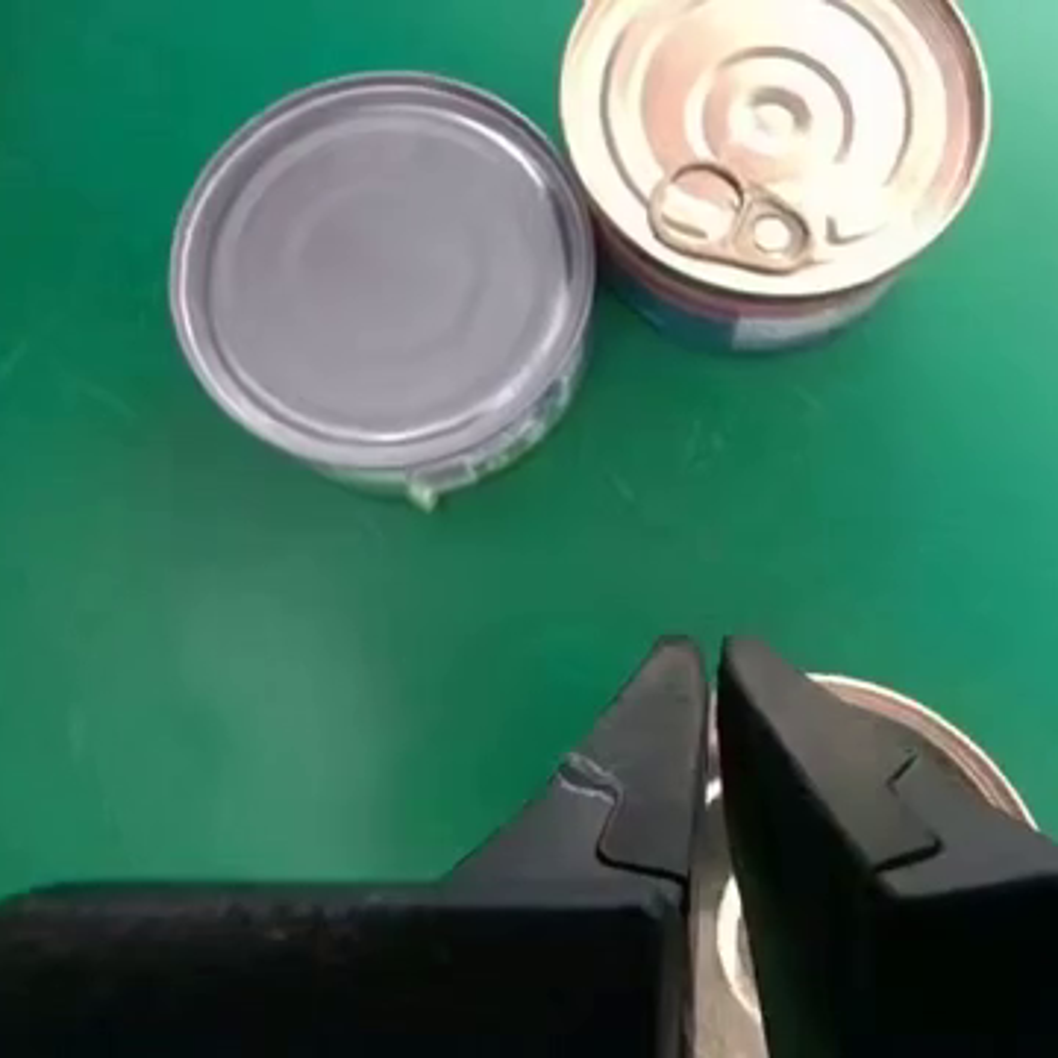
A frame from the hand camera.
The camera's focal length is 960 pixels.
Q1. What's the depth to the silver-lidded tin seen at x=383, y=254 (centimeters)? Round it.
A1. about 20 cm

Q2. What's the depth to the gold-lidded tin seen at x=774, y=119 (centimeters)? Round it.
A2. about 20 cm

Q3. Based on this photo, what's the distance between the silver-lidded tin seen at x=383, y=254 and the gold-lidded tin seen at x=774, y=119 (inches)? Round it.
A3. about 3 in

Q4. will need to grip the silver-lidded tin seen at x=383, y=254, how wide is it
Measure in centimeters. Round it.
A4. about 9 cm

